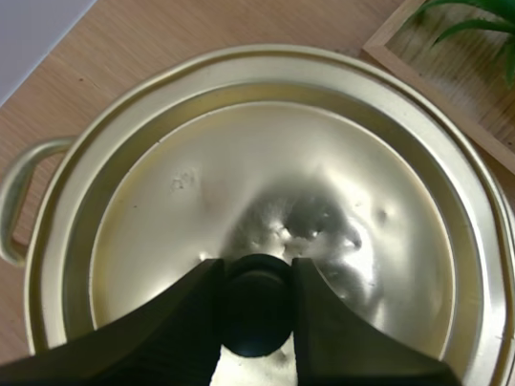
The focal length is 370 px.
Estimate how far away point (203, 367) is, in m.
0.103
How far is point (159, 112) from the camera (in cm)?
13.6
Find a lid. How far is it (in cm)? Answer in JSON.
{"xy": [287, 153], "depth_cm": 14.0}
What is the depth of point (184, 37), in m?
0.219
